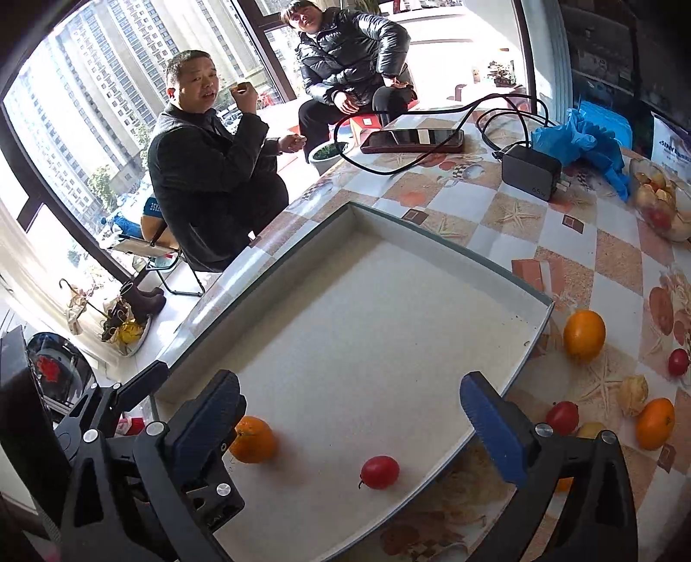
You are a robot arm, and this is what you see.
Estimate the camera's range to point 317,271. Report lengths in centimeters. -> The depth is 26.2 cm.
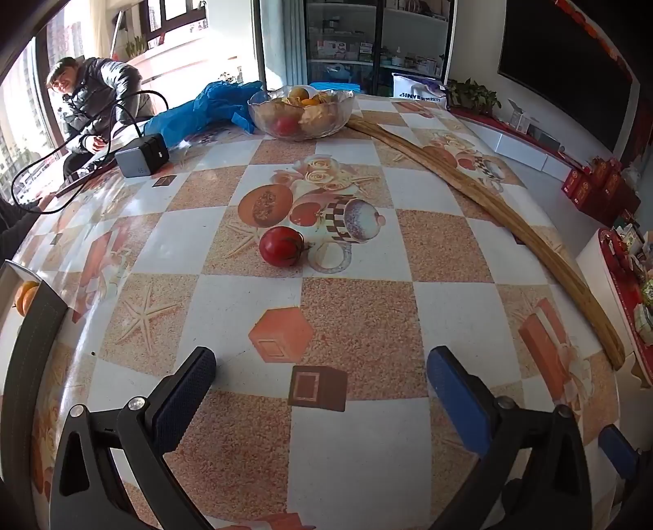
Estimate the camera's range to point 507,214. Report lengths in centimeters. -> The depth is 16.4 cm.
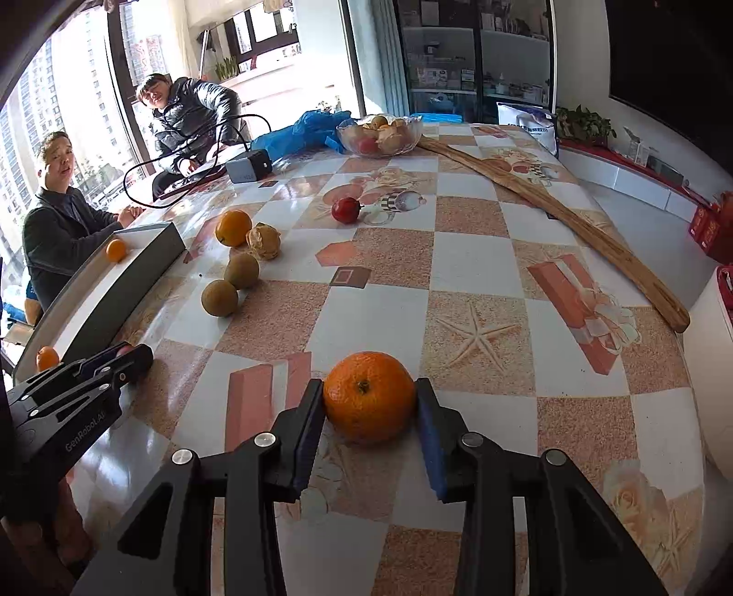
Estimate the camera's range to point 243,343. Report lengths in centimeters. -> The depth is 16.4 cm.
